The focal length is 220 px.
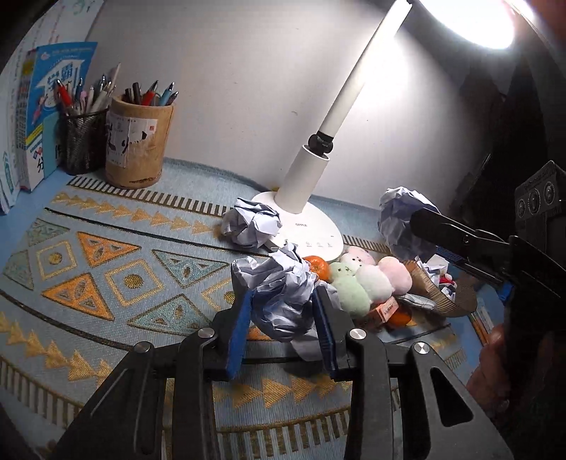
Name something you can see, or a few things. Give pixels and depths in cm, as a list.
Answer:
- blue rug (105, 255): 16.8 cm

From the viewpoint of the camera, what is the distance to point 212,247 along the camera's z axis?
244 mm

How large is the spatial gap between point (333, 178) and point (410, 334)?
314 millimetres

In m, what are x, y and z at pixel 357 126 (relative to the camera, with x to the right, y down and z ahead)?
(0.140, -0.199, 0.340)

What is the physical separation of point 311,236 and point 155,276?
0.21 meters

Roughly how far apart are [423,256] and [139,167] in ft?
1.06

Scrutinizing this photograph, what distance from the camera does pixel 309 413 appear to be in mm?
140

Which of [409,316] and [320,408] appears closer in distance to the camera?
[320,408]

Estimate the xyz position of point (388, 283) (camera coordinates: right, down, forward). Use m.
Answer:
(0.129, 0.056, 0.233)

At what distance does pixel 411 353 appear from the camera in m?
0.06

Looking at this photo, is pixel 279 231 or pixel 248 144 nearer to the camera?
pixel 279 231

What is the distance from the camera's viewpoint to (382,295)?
0.22 meters

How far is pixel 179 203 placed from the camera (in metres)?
0.28

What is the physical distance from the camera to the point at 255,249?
27.2 centimetres

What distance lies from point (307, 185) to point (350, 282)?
15.8cm

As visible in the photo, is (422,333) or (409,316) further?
(422,333)

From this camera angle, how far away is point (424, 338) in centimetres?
26.6

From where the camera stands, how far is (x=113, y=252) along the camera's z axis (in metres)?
0.18
